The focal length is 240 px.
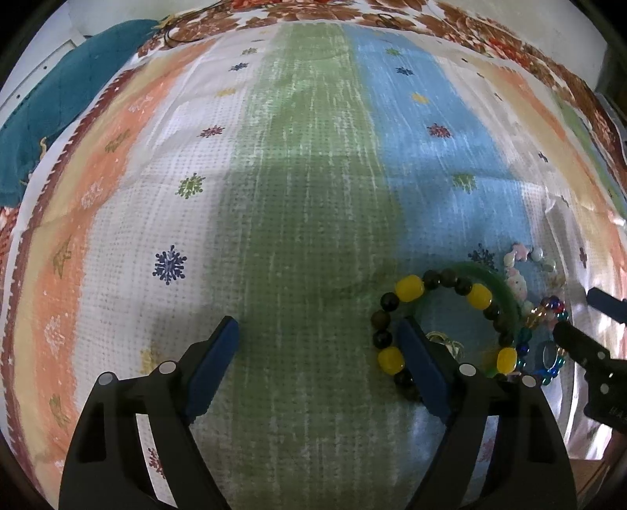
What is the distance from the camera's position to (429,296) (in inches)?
4.60

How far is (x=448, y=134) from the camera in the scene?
0.159m

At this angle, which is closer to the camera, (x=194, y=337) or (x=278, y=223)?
(x=194, y=337)

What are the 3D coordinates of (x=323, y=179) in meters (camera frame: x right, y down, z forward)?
(0.003, -0.049, 0.142)

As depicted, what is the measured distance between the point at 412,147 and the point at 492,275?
10.5 centimetres

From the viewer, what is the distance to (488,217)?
0.130 m

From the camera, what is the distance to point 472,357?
10.3cm

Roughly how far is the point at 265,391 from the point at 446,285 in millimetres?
101

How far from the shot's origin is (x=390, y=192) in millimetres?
139

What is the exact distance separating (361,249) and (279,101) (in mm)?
147

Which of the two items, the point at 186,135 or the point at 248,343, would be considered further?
the point at 186,135

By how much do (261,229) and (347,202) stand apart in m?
0.051

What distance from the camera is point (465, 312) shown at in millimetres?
112

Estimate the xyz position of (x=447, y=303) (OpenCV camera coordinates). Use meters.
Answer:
(0.070, 0.024, 0.115)

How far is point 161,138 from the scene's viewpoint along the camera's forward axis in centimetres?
16.1

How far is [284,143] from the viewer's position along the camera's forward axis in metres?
0.154

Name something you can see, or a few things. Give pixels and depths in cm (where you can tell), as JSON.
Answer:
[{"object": "striped cloth", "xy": [306, 188], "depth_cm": 14.0}, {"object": "yellow-and-dark bead bracelet", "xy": [410, 288]}, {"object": "teal cloth", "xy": [51, 105]}, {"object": "green bangle", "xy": [505, 290]}]

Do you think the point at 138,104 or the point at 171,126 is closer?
the point at 171,126
